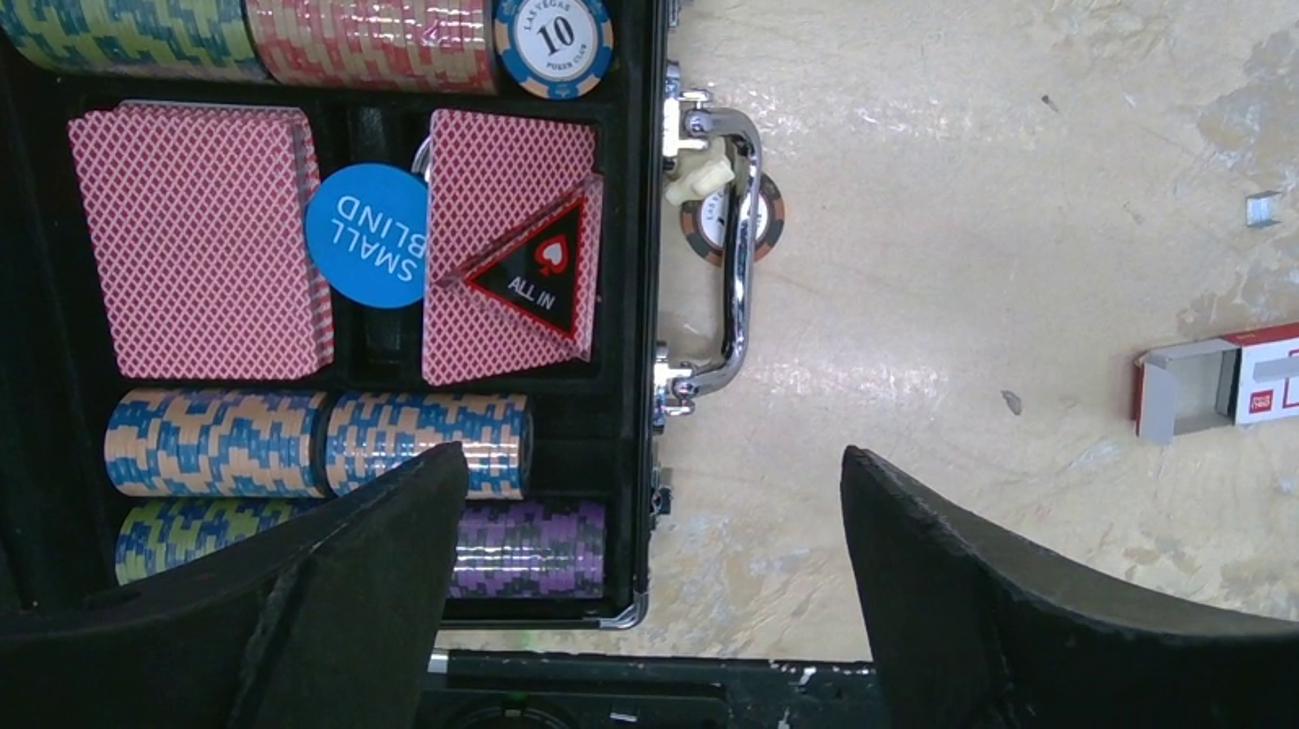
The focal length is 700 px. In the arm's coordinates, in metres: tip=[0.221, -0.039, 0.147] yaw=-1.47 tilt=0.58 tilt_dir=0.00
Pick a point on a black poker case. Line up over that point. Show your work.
Black poker case: pixel (59, 508)
Where the gripper would land: (646, 340)
Offset right in the picture ≈ -0.206 m
Offset up in the picture ≈ -0.058 m
Picture right, in the arm's axes = (cos(yaw), sin(yaw)) = (cos(-1.47), sin(-1.47)) = (0.101, -0.995)
Picture up, in the arm's axes = (-sin(yaw), cos(yaw)) = (0.995, 0.101)
Move = offset right · picture right + offset up · picture up = -0.206 · (0.101, -0.995) + (-0.058) · (0.995, 0.101) = (-0.079, 0.199) m
Goal = tip + move = (0.221, -0.039) + (-0.079, 0.199) = (0.142, 0.160) m
Distance to move = √((-0.079)² + 0.199²) = 0.214 m
Lined up to begin with (within 0.02 m)? 0.214 ≥ 0.02, so no
